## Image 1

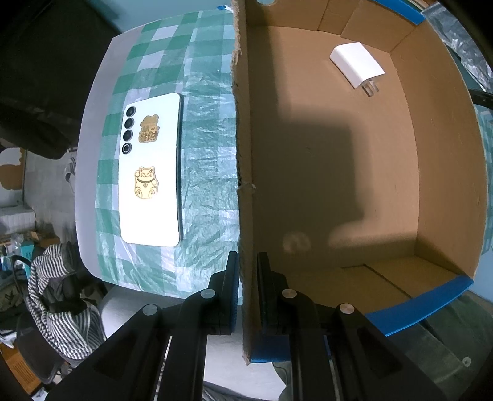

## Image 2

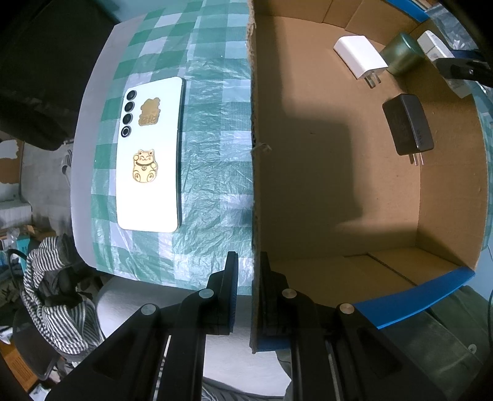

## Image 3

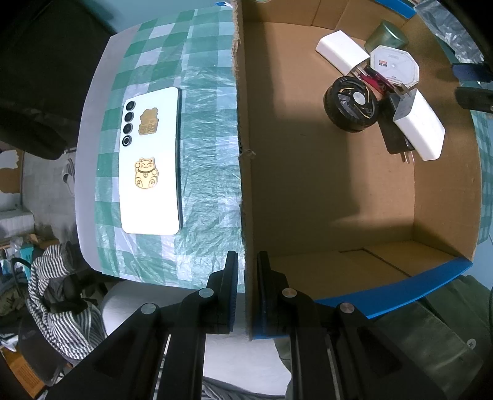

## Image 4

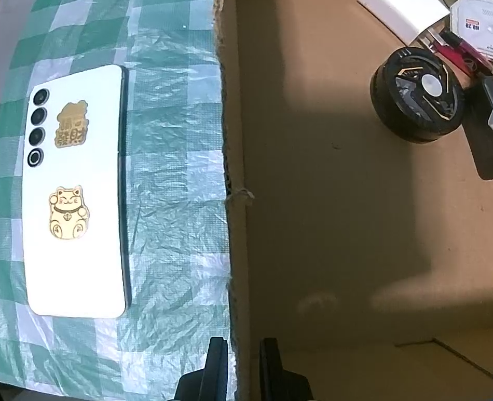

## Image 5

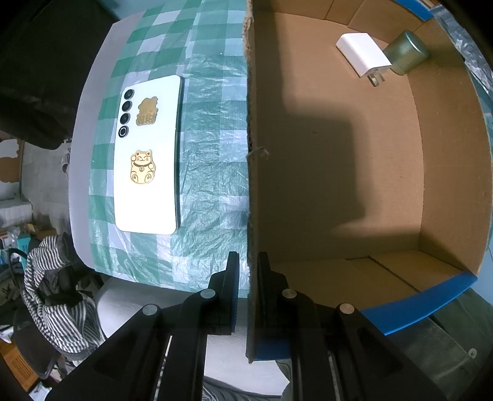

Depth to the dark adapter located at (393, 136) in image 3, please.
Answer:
Approx. 14.9 cm.
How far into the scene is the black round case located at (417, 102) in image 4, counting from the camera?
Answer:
Approx. 15.7 cm.
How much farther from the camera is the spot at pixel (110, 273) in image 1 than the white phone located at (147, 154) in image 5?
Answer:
2.9 cm.
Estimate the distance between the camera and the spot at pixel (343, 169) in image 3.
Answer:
Approx. 17.3 cm.
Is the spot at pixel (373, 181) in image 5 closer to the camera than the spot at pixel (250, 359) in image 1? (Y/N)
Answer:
N.
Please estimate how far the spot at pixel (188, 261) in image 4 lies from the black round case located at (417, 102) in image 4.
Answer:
Approx. 16.0 cm.
